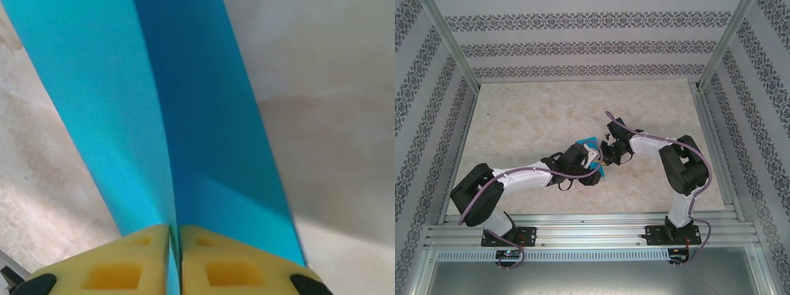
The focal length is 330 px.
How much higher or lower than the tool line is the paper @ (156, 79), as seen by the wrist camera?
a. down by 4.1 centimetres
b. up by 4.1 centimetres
b
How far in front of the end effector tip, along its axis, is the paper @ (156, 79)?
2.1 centimetres.
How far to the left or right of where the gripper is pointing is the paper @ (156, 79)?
Left by 0.5 centimetres.
